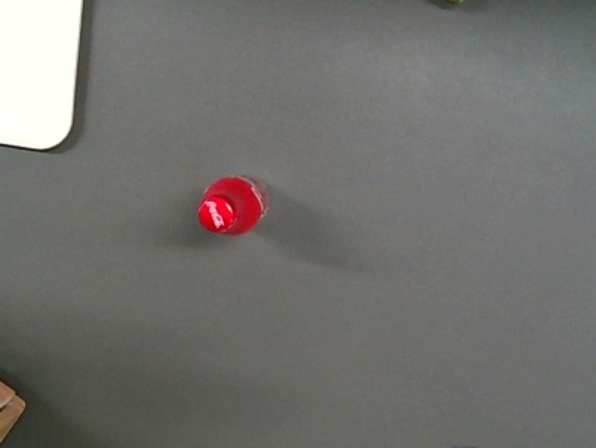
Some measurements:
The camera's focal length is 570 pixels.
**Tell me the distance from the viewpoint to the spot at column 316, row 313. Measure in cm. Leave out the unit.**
63.3

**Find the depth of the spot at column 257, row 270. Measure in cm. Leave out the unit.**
62.9

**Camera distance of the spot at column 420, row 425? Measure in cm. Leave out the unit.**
64.4

